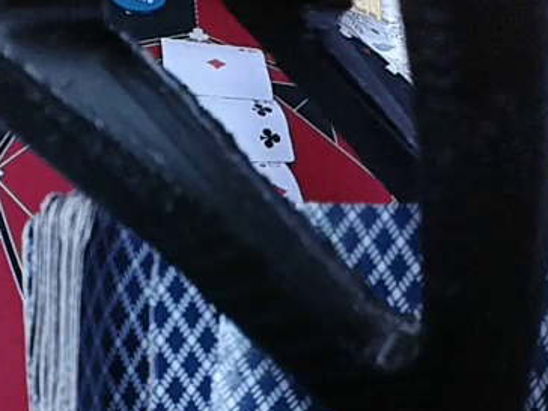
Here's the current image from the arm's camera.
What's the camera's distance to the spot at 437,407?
It's 45 mm away.
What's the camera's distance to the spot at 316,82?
It's 98 mm away.
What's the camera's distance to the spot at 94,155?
It's 45 mm away.
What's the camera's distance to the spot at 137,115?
It's 46 mm away.
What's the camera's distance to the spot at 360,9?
It's 465 mm away.
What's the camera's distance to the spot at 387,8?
It's 536 mm away.
